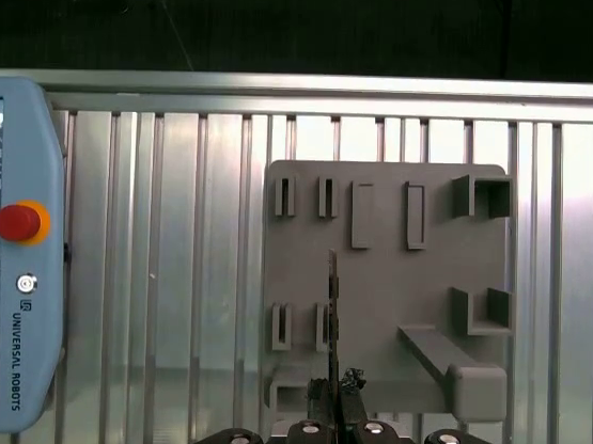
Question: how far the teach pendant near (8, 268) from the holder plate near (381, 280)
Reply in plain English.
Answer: approx 310 mm

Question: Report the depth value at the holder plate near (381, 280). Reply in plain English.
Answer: Depth: 365 mm.

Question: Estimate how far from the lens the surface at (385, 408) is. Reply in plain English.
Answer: 365 mm.

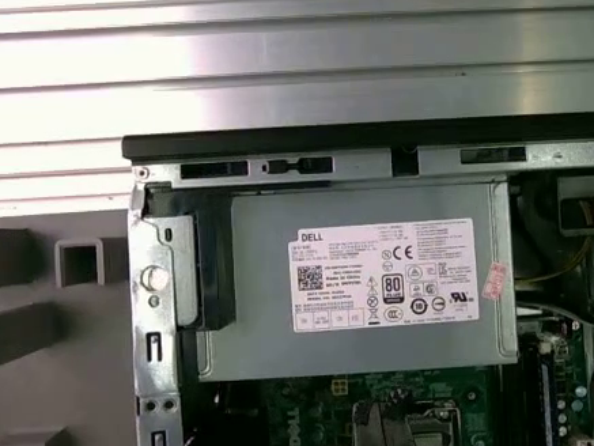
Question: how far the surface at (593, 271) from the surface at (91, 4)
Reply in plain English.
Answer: approx 399 mm

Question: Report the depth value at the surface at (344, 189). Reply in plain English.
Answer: Depth: 222 mm.

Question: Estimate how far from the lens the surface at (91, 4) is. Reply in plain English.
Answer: 393 mm.

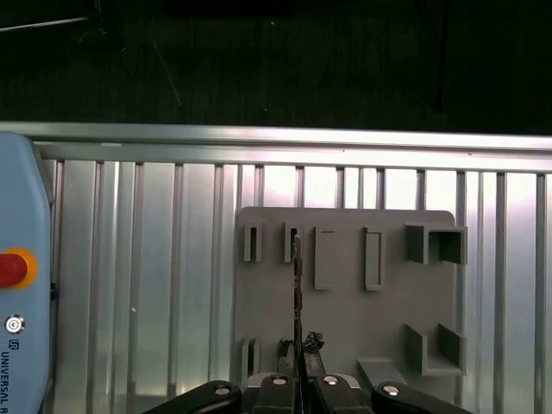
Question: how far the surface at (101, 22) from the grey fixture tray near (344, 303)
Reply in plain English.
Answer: approx 1221 mm

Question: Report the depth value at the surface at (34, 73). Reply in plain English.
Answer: Depth: 1101 mm.

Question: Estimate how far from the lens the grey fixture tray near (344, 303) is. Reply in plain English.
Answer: 324 mm.

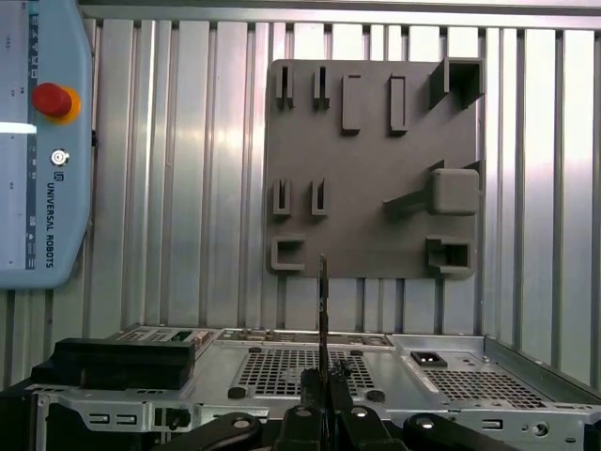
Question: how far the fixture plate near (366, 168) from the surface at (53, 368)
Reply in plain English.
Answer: approx 298 mm

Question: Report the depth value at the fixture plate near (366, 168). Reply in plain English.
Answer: Depth: 369 mm.

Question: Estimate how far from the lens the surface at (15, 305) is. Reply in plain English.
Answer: 373 mm.

